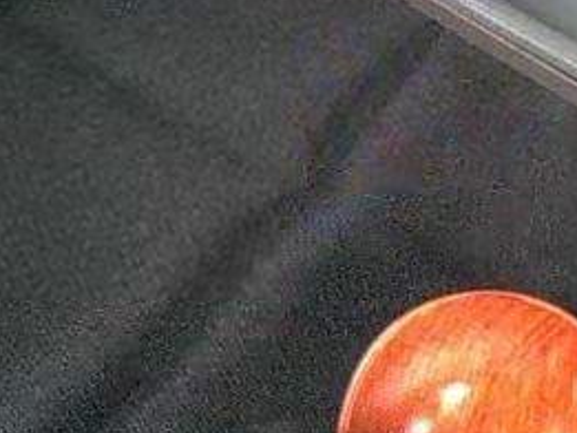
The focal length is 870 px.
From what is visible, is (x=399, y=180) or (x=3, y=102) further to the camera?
(x=3, y=102)

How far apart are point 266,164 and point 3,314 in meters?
0.07

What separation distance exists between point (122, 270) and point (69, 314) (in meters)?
0.02

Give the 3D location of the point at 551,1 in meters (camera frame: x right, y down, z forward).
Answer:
(0.072, -0.059, 0.228)

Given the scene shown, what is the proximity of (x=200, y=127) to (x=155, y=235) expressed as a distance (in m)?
0.03

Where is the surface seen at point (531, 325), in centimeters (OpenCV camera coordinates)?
(5.0, 2.3, 17.9)

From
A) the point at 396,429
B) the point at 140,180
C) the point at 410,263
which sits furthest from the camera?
the point at 140,180

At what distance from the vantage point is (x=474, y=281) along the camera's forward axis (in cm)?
21.5

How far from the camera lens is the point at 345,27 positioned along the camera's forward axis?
0.807 ft

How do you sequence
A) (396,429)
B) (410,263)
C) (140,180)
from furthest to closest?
(140,180)
(410,263)
(396,429)

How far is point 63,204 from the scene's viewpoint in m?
0.24

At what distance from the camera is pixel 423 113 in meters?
0.23

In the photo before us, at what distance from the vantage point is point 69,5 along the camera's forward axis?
263 millimetres

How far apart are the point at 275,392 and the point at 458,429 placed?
49 millimetres

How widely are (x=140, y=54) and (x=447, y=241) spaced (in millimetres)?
104

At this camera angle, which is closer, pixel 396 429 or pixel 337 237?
pixel 396 429

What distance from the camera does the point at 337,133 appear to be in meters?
0.23

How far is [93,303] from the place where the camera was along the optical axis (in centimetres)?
23.1

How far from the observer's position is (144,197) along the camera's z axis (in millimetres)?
238

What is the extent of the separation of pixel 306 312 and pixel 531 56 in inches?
3.49

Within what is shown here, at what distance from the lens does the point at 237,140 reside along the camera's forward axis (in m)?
0.24

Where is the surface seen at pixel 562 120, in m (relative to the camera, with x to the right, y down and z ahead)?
(0.073, -0.025, 0.224)
